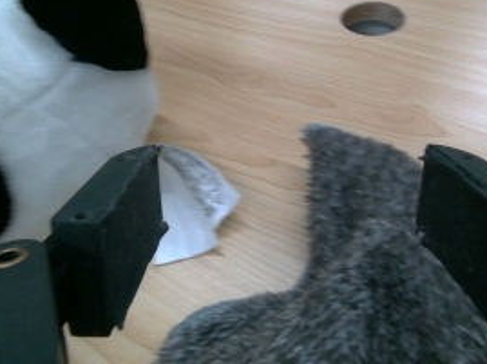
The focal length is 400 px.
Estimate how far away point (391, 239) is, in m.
0.161
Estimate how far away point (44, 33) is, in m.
0.172
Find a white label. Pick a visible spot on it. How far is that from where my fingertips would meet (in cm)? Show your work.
Where the fingertips would meet: at (289, 169), depth ≈ 11.2 cm
White label: at (187, 201), depth ≈ 20.8 cm
Forward = object depth − fingertip depth = 20.8 − 11.2 = 9.6 cm
Right of the fingertips ≈ -4.6 cm
Down from the fingertips ≈ 2.3 cm
Distance = √(forward² + right² + down²) = √(9.6² + (-4.6)² + 2.3²) = 10.9 cm
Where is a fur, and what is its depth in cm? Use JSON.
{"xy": [355, 229], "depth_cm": 17.5}
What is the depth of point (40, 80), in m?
0.168
